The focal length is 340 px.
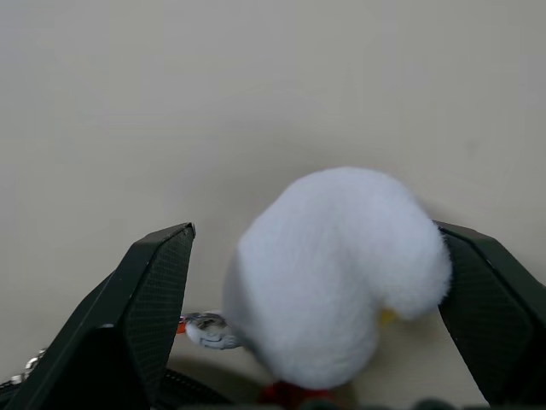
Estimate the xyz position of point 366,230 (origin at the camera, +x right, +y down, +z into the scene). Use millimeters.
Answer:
(24, 6, 82)

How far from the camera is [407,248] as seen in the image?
0.078 m

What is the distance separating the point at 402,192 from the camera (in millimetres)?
88

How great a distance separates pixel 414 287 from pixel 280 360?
3.6 cm

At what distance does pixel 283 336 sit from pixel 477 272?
0.150 feet

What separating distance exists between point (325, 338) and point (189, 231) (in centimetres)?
5.0

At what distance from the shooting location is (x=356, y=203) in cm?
8.6

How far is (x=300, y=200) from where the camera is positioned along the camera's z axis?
9.1cm

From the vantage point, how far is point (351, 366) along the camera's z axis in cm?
8.1

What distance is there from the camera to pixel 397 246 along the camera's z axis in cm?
7.9

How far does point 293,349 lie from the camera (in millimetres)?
80

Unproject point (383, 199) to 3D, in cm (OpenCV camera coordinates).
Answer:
(2.9, -0.1, 8.4)

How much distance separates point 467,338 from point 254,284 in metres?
0.050

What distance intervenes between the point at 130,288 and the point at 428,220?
0.070 metres

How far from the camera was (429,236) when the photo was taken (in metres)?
0.080

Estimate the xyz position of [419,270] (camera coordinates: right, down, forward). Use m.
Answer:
(0.035, 0.015, 0.077)

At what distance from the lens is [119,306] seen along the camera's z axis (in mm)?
61
